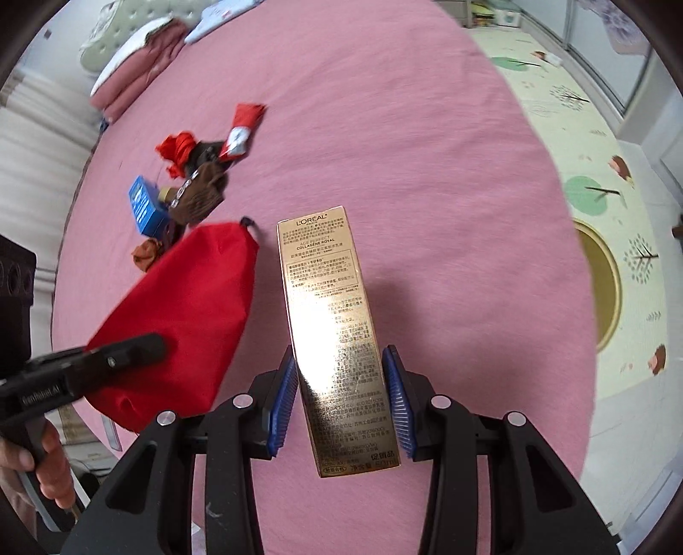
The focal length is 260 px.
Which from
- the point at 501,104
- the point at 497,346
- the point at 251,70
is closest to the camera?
the point at 497,346

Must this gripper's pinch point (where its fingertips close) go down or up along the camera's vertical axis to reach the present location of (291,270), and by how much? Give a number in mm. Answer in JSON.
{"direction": "up", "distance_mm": 44}

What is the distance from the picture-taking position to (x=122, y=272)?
0.39m

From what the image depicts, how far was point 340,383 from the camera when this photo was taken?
0.10 m

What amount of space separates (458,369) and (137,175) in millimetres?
718

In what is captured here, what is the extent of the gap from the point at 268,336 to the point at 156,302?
4.60 inches

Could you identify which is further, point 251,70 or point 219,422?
point 251,70

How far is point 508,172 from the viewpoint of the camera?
198 mm

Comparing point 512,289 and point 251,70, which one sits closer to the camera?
point 512,289

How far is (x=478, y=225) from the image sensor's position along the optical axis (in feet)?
0.65

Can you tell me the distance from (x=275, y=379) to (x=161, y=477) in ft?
0.18

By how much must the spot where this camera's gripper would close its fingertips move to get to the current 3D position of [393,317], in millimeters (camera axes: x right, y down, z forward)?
(43, -11, 81)

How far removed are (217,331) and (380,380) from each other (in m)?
0.12

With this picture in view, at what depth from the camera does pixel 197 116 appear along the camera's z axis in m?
0.39

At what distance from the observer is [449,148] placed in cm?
21.8

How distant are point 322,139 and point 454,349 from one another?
257mm

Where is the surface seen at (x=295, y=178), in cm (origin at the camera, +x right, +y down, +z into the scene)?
(-4.8, -11.9, 26.8)

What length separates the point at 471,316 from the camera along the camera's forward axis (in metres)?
0.19

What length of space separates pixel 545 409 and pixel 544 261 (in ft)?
0.42

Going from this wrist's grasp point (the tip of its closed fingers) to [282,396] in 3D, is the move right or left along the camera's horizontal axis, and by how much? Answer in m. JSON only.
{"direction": "left", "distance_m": 0.020}

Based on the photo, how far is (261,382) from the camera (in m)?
0.09

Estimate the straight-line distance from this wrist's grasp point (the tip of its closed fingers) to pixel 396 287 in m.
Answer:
0.10

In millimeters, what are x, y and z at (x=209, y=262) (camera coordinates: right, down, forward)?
(-102, -19, 187)

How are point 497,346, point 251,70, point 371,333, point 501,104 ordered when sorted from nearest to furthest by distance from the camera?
point 371,333 → point 497,346 → point 501,104 → point 251,70

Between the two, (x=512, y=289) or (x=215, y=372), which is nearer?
(x=215, y=372)

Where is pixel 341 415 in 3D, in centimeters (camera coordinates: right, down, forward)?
(0.1, 5.2, 9.7)

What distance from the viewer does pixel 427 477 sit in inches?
6.77
